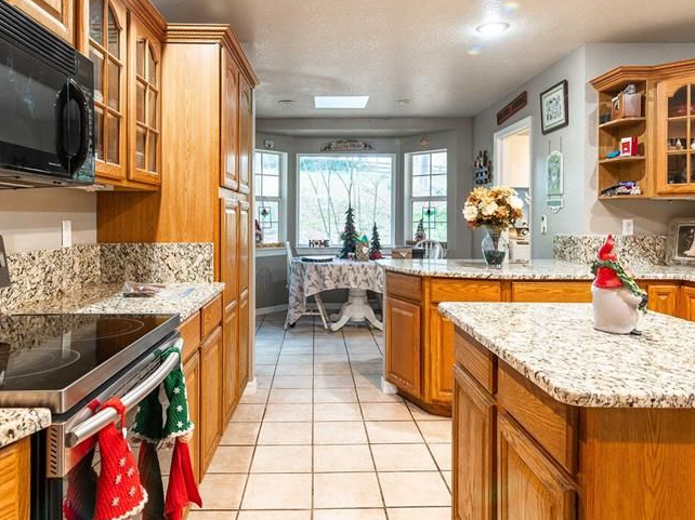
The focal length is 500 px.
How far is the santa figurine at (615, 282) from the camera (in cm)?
139.1
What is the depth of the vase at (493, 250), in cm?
345.9
